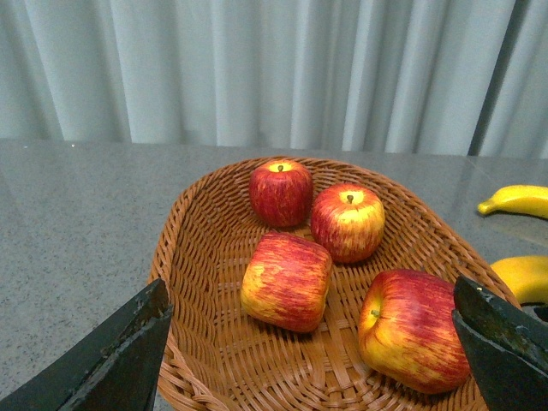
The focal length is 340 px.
### Give the end-effector-frame move to the basket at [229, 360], all three parts. Measure in millimeters.
left by 40 mm / down by 139 mm / forward by 76 mm

### What's the horizontal offset of the yellow-red apple at [347, 217] from the tool tip in this view? Measure in millimeters.
right by 55 mm

### How much approach distance remains between the fingertips and the yellow-red apple at [347, 217]? Measure in millimeters.
177 mm

